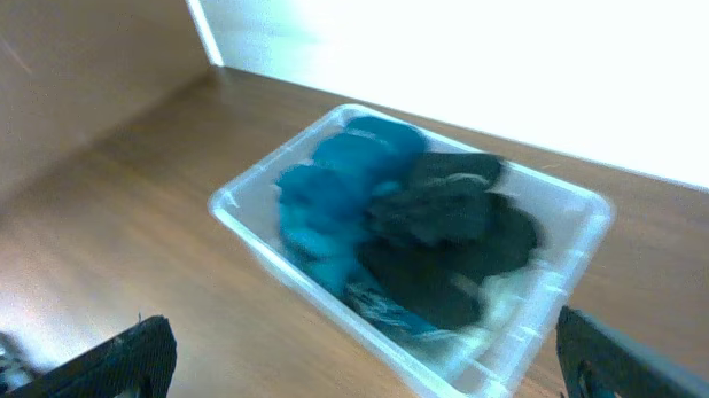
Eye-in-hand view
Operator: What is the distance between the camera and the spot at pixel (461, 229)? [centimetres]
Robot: 39.3 centimeters
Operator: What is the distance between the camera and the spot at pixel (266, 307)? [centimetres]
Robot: 50.7 centimeters
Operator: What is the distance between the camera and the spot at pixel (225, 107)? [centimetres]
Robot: 88.5 centimeters
